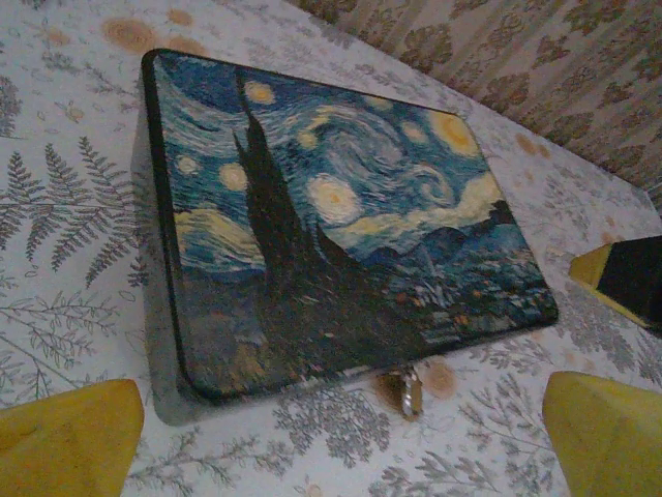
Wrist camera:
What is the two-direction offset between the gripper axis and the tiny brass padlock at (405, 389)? You'd move 0.044 meters to the right and 0.125 meters down.
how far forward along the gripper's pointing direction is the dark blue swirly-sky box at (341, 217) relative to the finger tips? Estimated 0.128 meters.
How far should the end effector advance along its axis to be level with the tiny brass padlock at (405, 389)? Estimated 0.127 meters.
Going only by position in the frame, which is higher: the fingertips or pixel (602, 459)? The fingertips are higher in the frame.
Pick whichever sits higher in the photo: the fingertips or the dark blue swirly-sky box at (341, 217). The dark blue swirly-sky box at (341, 217) is higher in the photo.
